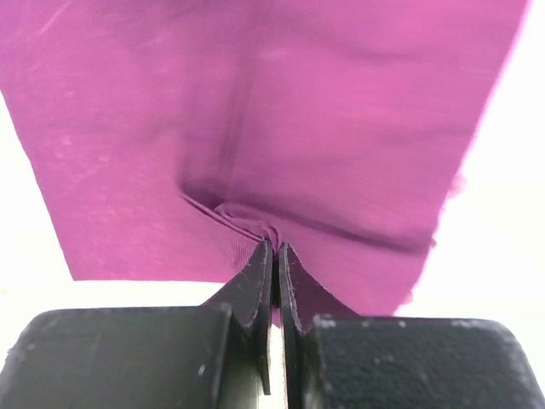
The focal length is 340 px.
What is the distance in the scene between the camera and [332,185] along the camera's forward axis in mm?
222

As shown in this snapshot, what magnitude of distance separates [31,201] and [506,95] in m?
0.325

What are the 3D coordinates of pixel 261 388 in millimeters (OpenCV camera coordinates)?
(-4, 35, 65)

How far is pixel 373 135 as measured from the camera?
0.678 feet

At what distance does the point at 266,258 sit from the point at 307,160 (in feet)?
0.358

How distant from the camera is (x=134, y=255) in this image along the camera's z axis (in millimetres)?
245

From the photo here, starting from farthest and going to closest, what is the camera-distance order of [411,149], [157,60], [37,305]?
[37,305]
[411,149]
[157,60]

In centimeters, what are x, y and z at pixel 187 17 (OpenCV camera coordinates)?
(-4.9, -10.3, 17.8)

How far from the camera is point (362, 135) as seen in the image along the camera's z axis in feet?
0.679

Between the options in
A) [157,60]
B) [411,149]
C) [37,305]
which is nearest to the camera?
[157,60]

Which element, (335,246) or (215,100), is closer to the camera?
(215,100)

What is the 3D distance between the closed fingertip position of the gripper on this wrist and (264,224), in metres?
0.082

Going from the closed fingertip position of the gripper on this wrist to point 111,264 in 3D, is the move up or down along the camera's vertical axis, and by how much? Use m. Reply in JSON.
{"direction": "down", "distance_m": 0.023}

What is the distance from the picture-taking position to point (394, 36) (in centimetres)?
17.7

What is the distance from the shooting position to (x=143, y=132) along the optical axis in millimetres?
203

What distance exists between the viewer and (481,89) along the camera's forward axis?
19.0 cm

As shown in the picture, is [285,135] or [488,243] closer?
[285,135]

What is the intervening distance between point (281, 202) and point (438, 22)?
0.445 ft

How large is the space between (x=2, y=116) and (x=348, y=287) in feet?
0.862

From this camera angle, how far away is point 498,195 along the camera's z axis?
0.738 ft

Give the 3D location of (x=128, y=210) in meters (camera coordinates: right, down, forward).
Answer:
(-0.103, 0.000, 0.227)

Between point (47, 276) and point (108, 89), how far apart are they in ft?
0.582

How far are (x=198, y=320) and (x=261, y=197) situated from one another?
195 millimetres

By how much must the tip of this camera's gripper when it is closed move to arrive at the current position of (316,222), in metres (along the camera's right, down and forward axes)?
(0.027, -0.009, 0.087)

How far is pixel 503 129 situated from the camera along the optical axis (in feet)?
0.671

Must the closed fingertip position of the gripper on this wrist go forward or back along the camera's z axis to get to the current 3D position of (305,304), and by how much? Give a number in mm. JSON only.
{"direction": "back", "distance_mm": 69}

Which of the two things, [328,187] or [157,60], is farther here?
[328,187]
